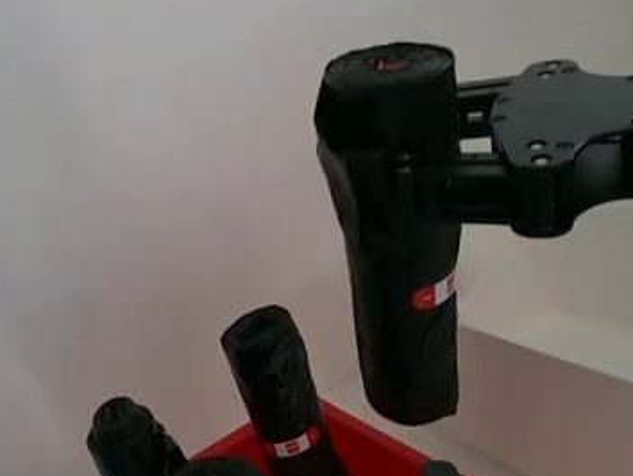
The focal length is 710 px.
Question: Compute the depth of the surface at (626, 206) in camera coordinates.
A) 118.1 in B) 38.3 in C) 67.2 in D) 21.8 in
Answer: D

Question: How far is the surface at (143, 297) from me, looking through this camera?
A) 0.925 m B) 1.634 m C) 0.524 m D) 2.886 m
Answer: C

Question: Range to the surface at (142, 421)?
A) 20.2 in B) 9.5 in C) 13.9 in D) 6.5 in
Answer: C

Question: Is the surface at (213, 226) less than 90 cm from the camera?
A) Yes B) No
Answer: A

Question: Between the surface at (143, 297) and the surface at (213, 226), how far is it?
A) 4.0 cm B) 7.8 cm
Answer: B

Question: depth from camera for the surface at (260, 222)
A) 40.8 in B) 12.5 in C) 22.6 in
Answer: C

